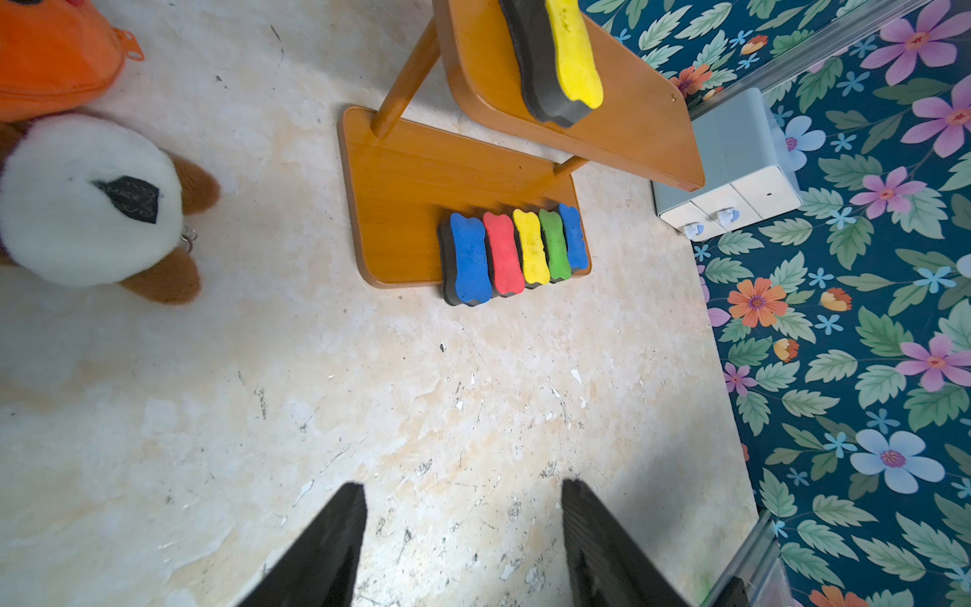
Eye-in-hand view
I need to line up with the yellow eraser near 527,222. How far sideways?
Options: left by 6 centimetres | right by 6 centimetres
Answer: right by 6 centimetres
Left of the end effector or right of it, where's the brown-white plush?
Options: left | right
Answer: left
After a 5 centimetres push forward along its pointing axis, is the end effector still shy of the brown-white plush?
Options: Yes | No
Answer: Yes
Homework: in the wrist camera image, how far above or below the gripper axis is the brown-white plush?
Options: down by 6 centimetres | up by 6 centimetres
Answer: up by 6 centimetres
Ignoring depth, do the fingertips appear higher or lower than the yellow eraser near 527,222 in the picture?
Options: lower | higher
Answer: lower
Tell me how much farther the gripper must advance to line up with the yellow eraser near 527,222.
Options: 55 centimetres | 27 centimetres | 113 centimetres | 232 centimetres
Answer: 27 centimetres
